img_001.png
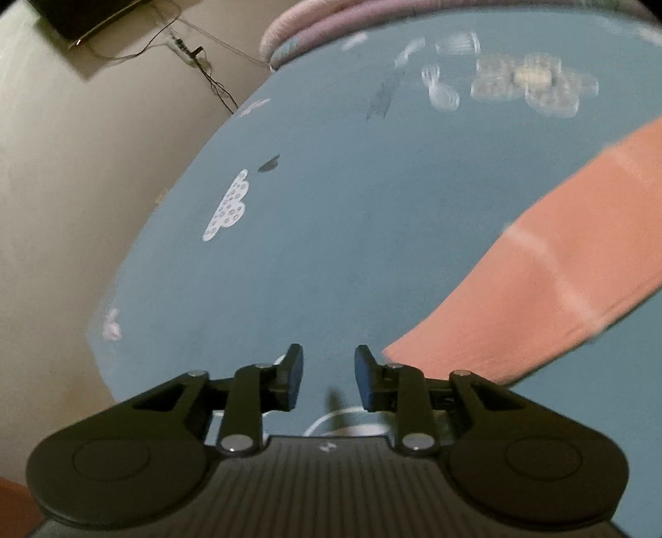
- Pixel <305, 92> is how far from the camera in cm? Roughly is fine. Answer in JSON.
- {"answer_cm": 51}
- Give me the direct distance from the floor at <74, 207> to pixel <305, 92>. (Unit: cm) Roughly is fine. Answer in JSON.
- {"answer_cm": 97}
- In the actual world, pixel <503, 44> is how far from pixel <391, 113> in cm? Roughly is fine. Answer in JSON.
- {"answer_cm": 25}
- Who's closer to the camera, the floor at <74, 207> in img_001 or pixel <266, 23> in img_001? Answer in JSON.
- {"answer": "floor at <74, 207> in img_001"}
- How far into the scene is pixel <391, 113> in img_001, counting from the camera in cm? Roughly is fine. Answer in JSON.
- {"answer_cm": 33}
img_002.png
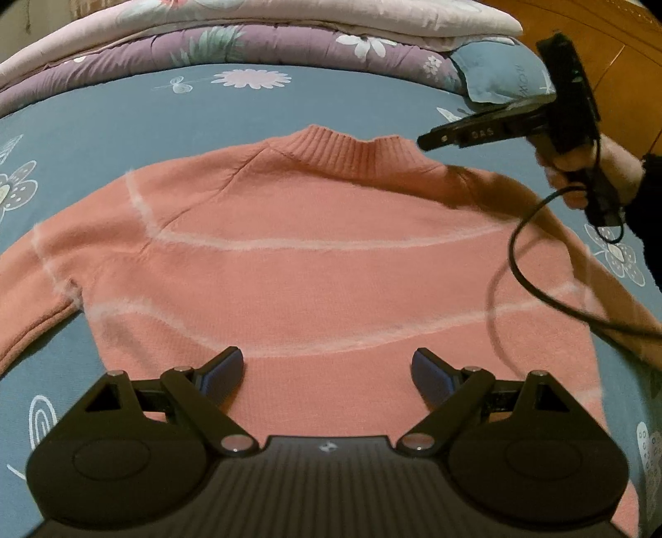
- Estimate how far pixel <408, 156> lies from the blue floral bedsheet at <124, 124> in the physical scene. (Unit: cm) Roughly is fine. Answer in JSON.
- {"answer_cm": 39}
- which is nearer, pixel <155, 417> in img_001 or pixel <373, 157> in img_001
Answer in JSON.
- {"answer": "pixel <155, 417> in img_001"}
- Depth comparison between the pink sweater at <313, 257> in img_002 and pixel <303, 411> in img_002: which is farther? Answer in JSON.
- {"answer": "pink sweater at <313, 257> in img_002"}
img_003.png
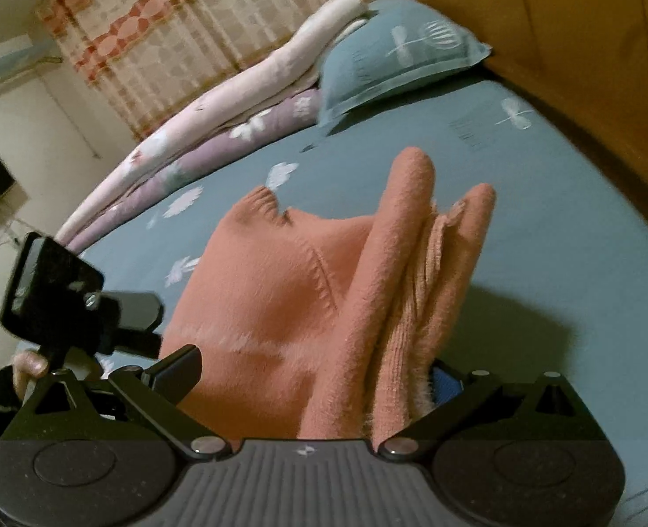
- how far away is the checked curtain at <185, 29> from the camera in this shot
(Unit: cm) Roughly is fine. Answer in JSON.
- {"answer_cm": 187}
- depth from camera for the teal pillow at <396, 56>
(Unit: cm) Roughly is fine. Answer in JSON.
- {"answer_cm": 60}
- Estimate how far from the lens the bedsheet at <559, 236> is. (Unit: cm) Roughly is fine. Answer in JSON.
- {"answer_cm": 28}
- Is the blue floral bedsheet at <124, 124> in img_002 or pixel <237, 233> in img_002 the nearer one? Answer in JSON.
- {"answer": "pixel <237, 233> in img_002"}
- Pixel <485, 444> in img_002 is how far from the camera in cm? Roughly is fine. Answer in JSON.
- {"answer_cm": 5}
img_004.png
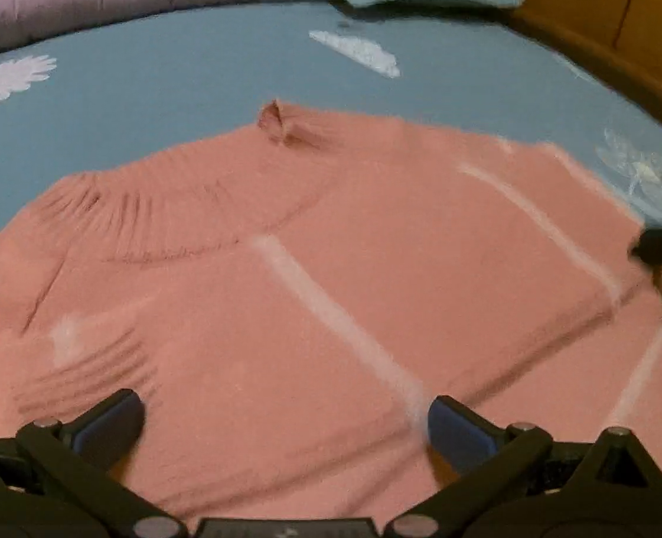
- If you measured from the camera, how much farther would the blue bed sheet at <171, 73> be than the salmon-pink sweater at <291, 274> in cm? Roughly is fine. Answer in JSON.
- {"answer_cm": 17}
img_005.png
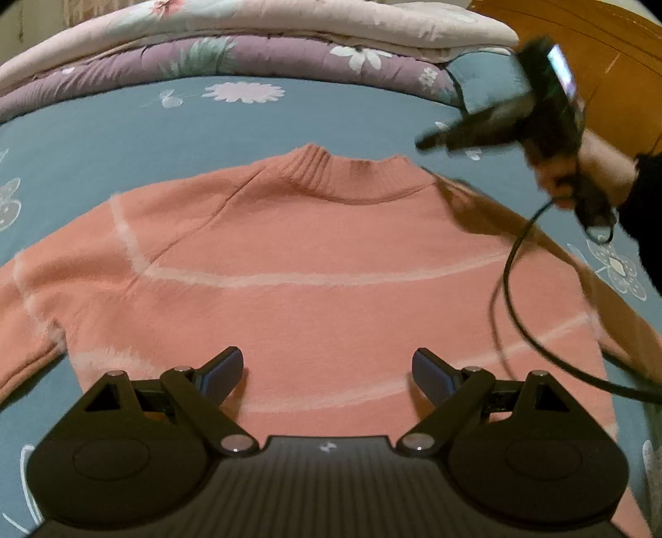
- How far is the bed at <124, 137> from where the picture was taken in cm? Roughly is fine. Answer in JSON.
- {"answer_cm": 32}
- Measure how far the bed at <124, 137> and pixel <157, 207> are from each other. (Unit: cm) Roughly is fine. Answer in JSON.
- {"answer_cm": 21}
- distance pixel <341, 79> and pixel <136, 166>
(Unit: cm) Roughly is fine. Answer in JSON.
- {"answer_cm": 50}
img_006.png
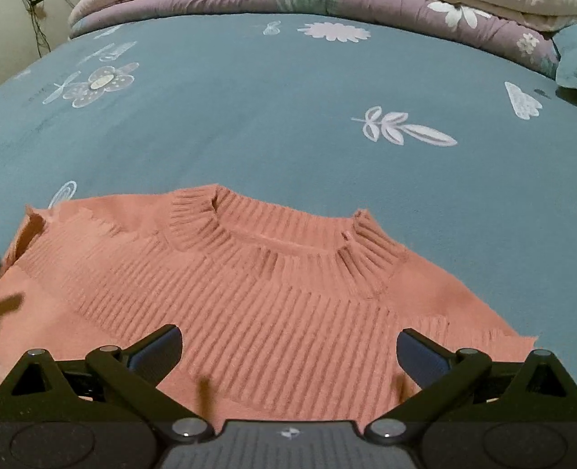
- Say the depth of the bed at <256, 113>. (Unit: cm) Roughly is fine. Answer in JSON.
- {"answer_cm": 39}
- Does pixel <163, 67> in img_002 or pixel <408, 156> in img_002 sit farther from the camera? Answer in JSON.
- {"answer": "pixel <163, 67> in img_002"}
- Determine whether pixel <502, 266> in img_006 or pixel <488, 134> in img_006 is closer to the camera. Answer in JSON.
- {"answer": "pixel <502, 266> in img_006"}
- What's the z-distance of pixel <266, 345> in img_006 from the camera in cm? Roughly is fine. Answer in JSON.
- {"answer_cm": 20}
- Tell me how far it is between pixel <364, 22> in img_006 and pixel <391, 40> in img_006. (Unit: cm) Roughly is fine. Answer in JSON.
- {"answer_cm": 15}
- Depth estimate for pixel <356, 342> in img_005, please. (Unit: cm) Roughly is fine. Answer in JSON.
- {"answer_cm": 18}
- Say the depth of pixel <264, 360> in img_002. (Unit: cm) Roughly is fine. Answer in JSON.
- {"answer_cm": 17}
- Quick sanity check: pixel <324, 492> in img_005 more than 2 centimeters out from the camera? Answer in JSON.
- {"answer": true}
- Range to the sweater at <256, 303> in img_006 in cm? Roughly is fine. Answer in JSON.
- {"answer_cm": 22}
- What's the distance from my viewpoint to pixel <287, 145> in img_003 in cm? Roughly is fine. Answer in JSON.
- {"answer_cm": 81}
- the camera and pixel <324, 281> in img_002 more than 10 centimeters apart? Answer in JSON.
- {"answer": true}
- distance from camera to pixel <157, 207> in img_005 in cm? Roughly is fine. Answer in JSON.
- {"answer_cm": 22}
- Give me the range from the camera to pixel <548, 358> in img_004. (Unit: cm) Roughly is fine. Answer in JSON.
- {"answer_cm": 18}
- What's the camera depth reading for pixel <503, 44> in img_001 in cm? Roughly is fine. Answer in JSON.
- {"answer_cm": 31}
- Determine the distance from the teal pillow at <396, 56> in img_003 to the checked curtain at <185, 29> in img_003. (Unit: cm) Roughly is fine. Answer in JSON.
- {"answer_cm": 221}
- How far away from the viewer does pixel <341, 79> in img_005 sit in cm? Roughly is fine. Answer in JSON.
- {"answer_cm": 58}
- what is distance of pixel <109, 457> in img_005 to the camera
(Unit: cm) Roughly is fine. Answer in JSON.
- {"answer_cm": 4}
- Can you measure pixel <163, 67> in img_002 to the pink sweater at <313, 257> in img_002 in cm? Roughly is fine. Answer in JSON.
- {"answer_cm": 64}
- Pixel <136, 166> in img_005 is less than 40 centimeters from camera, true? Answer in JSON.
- {"answer": true}
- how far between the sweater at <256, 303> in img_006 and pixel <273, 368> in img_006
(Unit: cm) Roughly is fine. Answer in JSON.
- {"answer_cm": 5}
